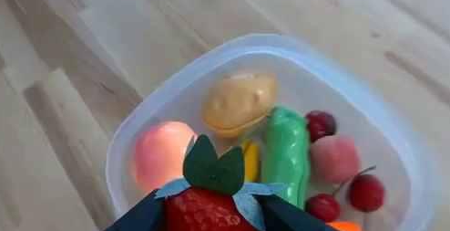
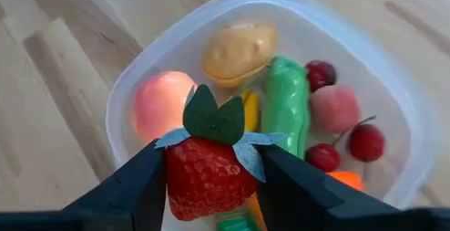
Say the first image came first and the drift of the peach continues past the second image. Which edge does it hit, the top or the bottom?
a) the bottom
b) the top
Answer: b)
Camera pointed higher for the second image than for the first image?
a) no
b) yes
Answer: a)
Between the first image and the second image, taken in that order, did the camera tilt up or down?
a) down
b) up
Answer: a)
